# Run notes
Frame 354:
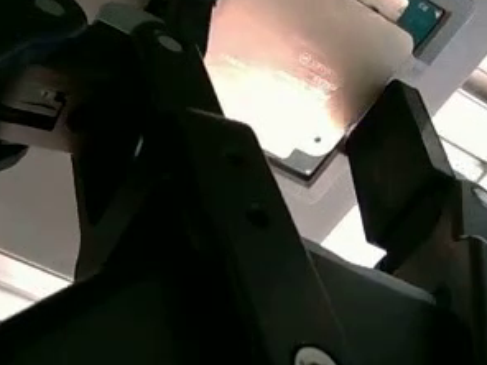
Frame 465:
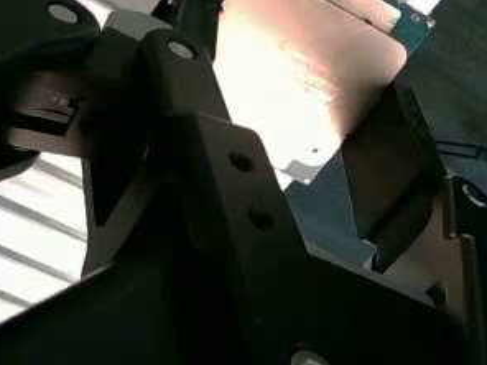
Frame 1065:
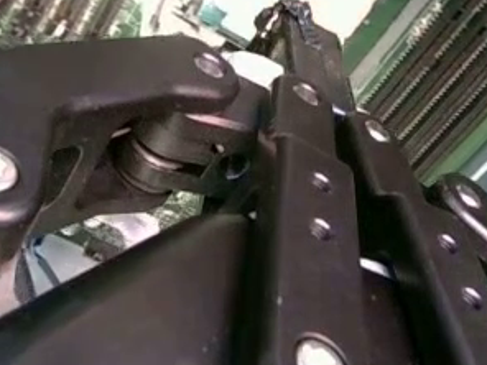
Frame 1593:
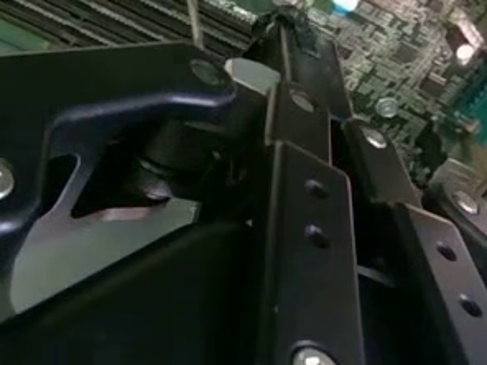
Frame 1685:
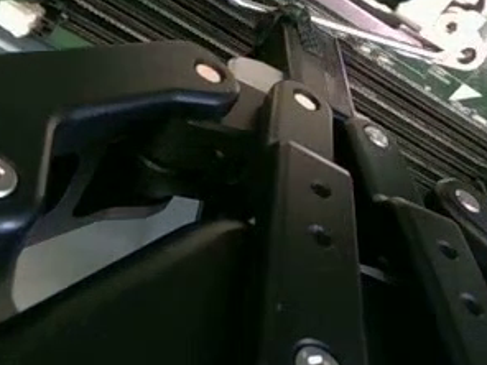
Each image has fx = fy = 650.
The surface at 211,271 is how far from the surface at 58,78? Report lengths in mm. 37 mm
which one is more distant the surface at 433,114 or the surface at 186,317 The surface at 433,114
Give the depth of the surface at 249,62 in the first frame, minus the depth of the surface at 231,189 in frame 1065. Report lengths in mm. 25 mm
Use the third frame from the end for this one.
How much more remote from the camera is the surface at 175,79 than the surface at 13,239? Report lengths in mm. 33 mm
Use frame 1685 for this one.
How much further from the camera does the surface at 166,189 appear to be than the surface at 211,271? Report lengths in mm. 31 mm
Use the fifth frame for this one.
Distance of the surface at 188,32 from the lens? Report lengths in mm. 173 mm
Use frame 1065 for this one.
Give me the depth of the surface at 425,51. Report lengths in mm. 211 mm
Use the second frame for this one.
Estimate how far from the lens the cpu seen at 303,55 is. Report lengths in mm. 142 mm
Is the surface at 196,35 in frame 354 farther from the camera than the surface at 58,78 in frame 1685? Yes
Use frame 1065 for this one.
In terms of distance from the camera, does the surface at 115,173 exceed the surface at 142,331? Yes
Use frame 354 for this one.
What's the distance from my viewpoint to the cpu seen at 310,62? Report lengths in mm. 144 mm
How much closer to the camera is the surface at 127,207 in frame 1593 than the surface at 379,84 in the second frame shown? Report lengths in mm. 35 mm
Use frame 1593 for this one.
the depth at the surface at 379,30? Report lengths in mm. 218 mm
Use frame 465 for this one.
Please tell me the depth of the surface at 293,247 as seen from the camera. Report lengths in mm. 82 mm
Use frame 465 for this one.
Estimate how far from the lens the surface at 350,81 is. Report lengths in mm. 147 mm
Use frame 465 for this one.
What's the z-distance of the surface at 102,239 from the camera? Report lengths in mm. 103 mm
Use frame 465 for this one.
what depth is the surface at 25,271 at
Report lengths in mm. 455 mm
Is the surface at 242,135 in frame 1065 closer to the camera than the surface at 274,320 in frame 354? No
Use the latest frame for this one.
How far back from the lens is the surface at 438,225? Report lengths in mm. 102 mm
